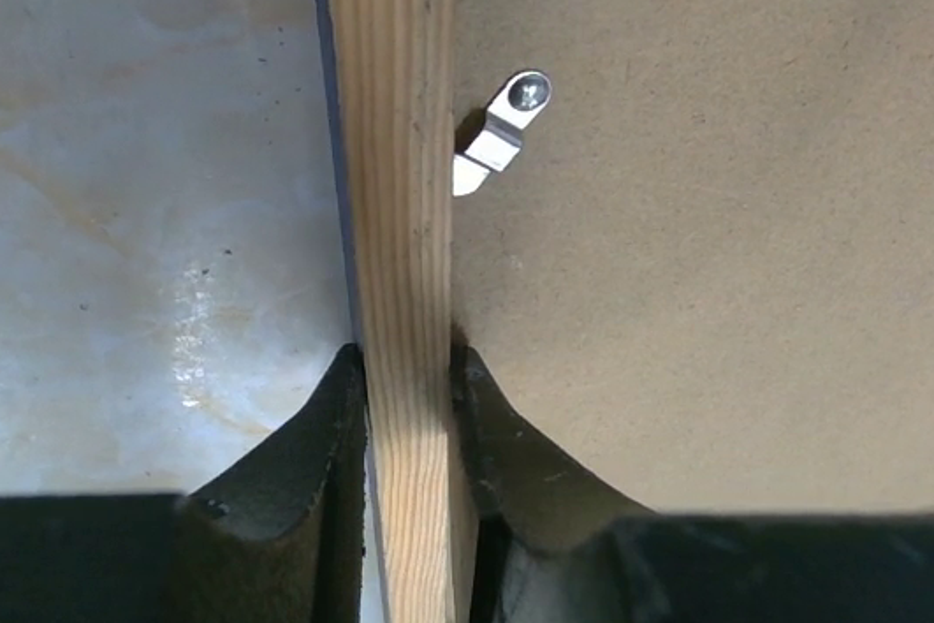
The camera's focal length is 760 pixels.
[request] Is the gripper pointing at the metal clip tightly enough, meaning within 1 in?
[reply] Nope.
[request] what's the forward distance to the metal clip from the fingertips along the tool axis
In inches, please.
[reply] 0.7 in.
